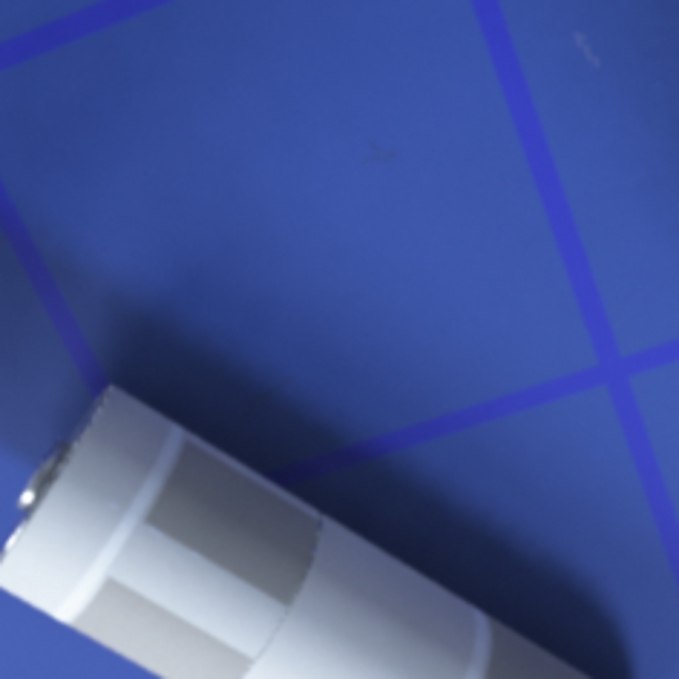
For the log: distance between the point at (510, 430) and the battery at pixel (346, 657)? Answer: 2.8 cm
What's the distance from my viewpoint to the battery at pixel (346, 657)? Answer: 11.1 cm
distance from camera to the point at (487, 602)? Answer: 13.1 cm
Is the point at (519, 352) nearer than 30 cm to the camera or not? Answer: yes
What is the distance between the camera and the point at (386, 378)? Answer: 12.1 cm
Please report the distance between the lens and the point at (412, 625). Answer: 11.4 cm
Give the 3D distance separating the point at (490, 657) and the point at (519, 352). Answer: 3.0 cm
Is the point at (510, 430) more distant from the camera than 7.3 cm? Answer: yes
